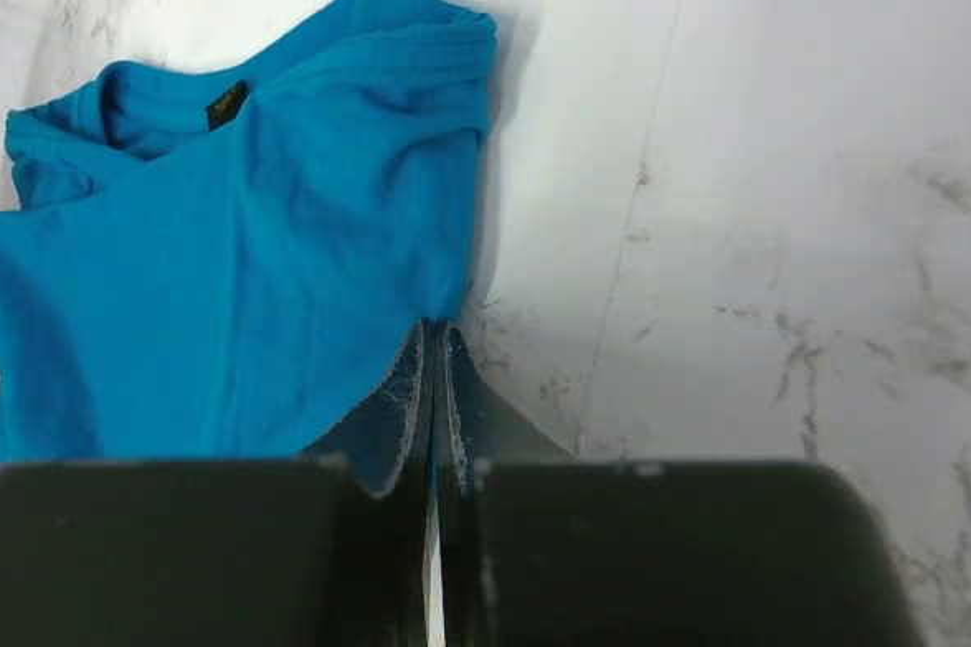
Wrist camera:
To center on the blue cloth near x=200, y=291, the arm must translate left.
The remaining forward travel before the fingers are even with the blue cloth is 4 cm.
